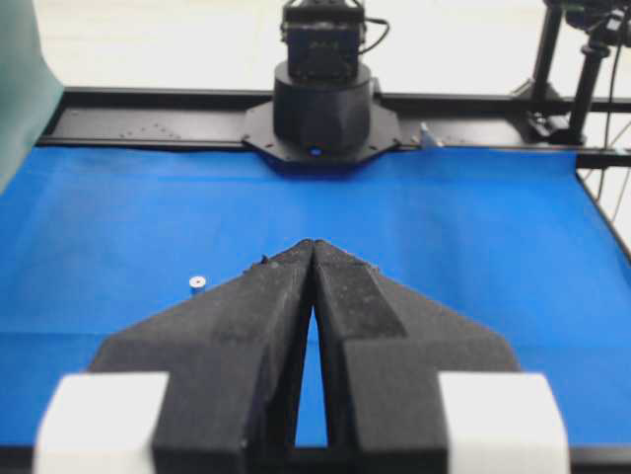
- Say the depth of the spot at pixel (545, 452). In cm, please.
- approx. 6.4cm
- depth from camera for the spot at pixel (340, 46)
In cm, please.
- approx. 51.5cm
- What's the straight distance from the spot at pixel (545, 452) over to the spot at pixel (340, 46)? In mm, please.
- approx. 485mm
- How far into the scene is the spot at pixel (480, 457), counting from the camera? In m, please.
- approx. 0.063m
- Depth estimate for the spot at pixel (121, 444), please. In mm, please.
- approx. 64mm
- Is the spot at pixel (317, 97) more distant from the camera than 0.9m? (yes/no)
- no
